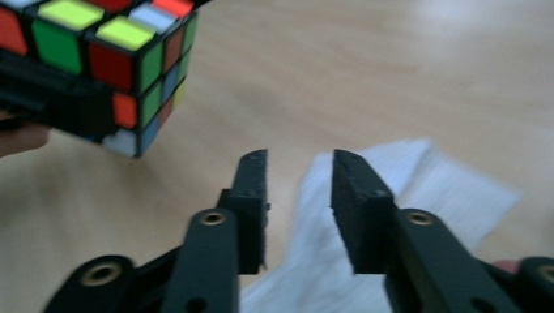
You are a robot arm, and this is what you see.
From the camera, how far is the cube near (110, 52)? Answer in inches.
3.8 inches.

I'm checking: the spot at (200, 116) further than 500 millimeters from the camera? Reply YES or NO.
NO.

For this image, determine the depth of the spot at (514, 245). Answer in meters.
0.128 meters.

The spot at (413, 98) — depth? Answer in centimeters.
20.5 centimeters.

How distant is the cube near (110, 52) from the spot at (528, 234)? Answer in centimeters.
19.0 centimeters.

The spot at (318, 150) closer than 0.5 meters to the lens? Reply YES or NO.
YES.

